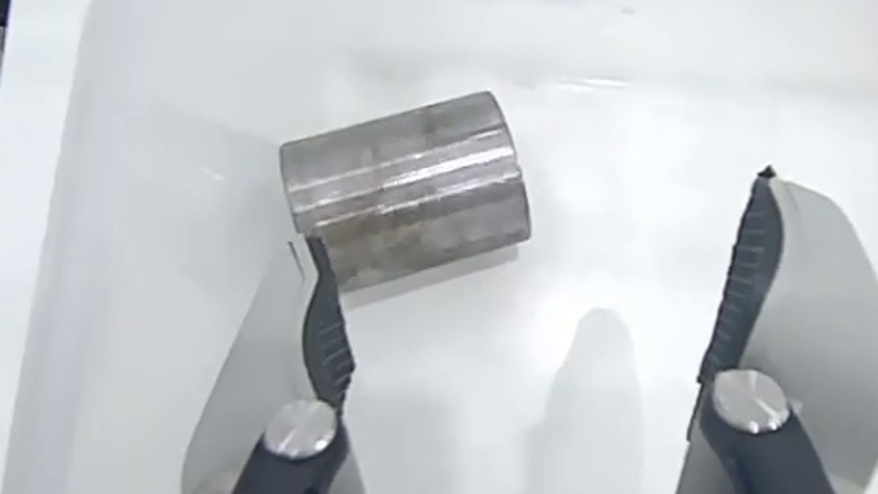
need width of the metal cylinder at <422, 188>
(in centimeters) 3.6 cm
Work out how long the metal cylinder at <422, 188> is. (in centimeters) 5.1 cm
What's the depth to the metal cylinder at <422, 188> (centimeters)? 16.9 cm
